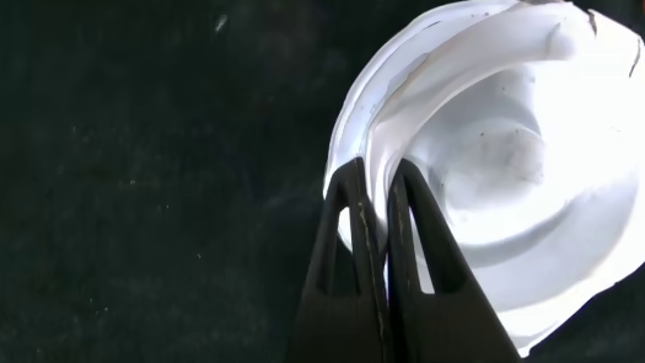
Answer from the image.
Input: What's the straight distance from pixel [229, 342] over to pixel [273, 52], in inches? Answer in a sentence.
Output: Pixel [229, 342] and pixel [273, 52] sit about 3.8 in from each other.
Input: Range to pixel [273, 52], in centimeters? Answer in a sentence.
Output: The estimated depth of pixel [273, 52] from the camera is 10.5 cm.
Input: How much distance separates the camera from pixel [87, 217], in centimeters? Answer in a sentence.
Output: Looking through the camera, pixel [87, 217] is about 11.4 cm away.
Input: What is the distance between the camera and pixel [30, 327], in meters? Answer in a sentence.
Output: The range from the camera to pixel [30, 327] is 0.124 m.
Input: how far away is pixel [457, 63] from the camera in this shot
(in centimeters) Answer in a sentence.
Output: From the lens, pixel [457, 63] is about 9.5 cm away.
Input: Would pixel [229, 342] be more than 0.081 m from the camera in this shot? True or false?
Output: true
